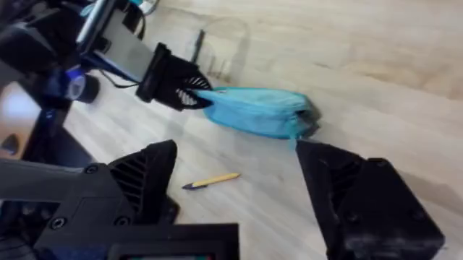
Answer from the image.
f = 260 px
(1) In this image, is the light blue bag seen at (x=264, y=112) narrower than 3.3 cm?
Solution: nope
